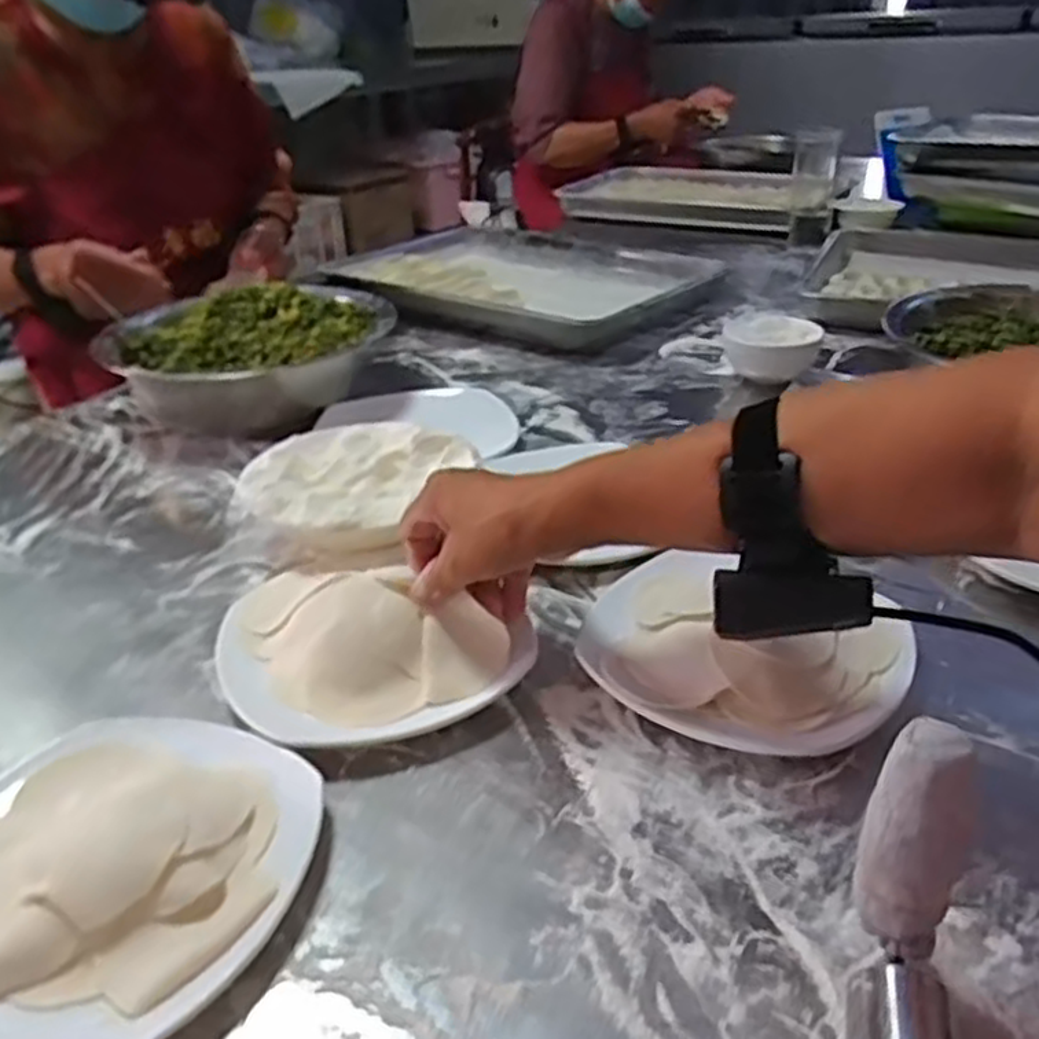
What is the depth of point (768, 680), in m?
0.51
